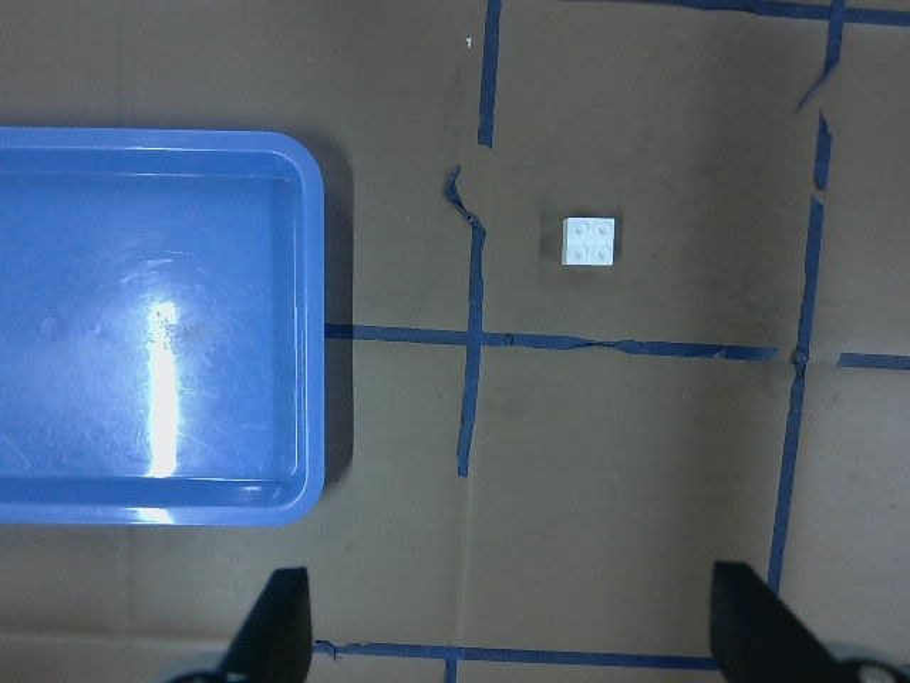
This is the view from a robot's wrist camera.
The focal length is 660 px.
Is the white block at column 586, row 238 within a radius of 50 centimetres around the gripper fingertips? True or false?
true
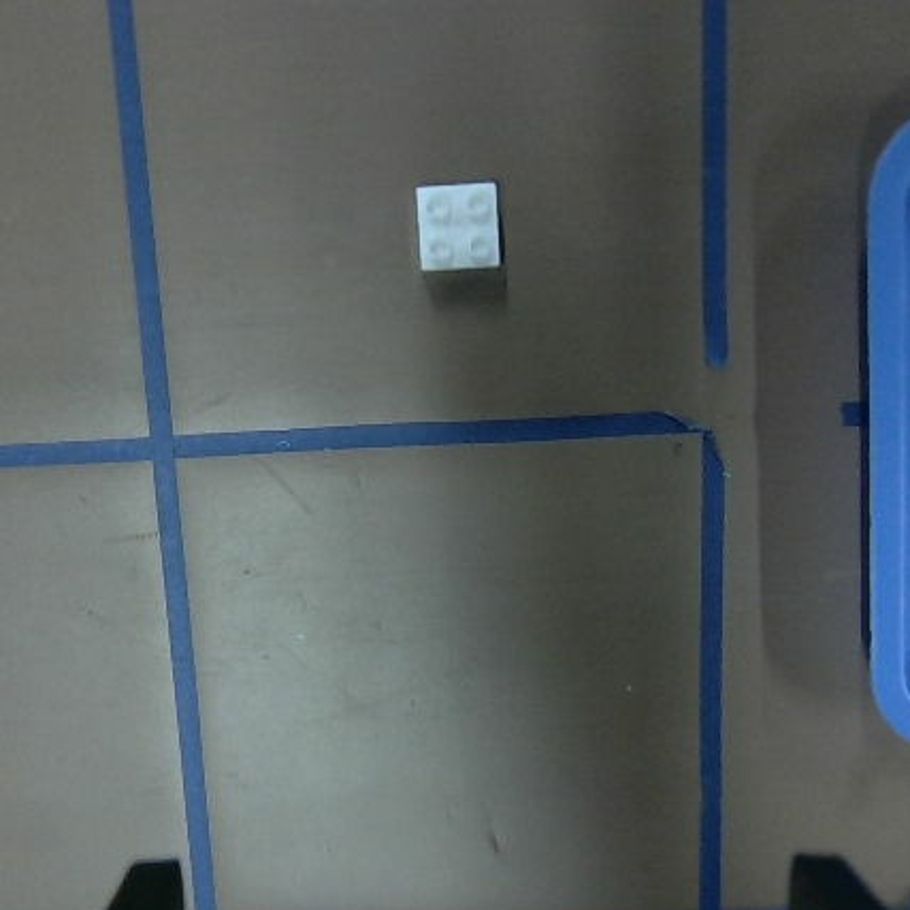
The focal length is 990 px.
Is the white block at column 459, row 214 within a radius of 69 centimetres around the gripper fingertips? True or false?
true
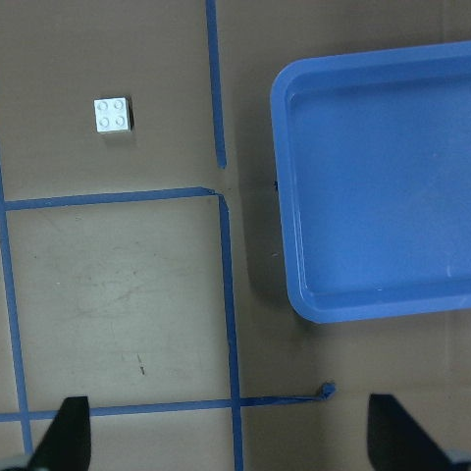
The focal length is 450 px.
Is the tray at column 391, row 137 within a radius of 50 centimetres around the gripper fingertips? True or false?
true
